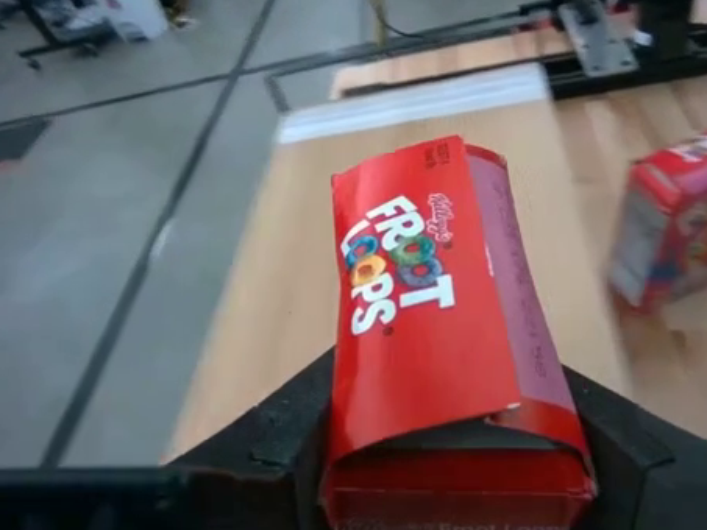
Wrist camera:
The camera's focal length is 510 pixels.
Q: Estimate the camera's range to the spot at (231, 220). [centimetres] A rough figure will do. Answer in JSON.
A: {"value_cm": 204}
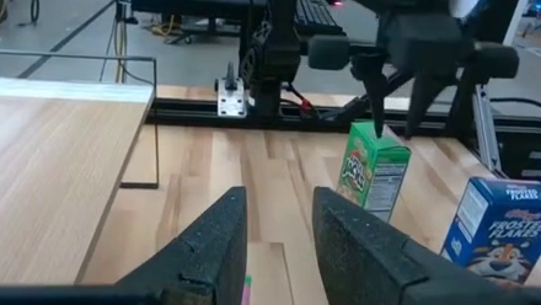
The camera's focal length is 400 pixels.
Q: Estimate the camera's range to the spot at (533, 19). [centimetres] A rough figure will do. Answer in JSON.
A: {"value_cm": 549}
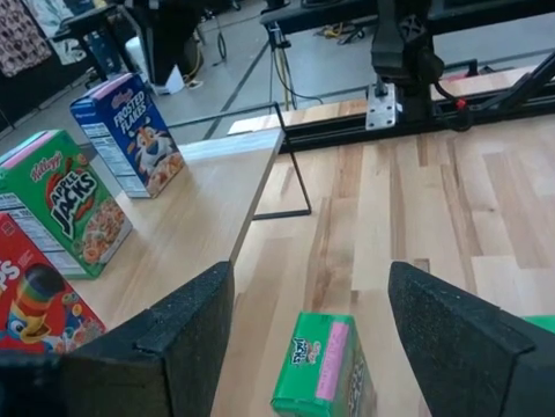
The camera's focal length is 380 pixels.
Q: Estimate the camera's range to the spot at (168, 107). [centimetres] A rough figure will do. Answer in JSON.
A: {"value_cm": 378}
